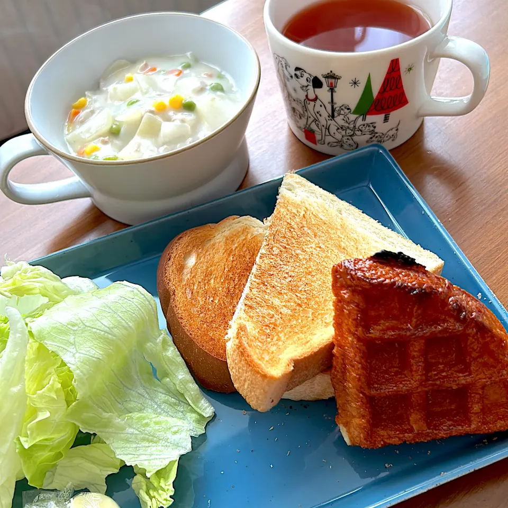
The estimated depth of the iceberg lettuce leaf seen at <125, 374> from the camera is 40 cm.
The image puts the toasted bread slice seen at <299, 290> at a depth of 41 cm.
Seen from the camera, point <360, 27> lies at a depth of 46 cm.
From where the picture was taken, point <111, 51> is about 50 cm away.
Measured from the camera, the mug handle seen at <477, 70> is 44 cm away.
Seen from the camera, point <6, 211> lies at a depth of 50 cm.
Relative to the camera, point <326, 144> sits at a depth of 49 cm.
